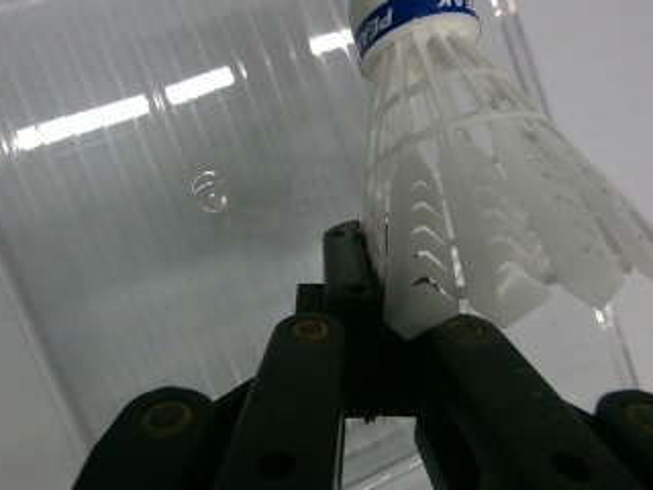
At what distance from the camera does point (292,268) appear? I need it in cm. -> 16.3
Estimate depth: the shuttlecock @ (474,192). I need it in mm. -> 82
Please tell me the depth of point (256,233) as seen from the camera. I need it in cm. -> 16.0
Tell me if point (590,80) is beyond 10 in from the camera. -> No
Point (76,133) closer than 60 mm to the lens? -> No
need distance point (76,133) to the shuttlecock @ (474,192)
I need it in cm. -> 13.2
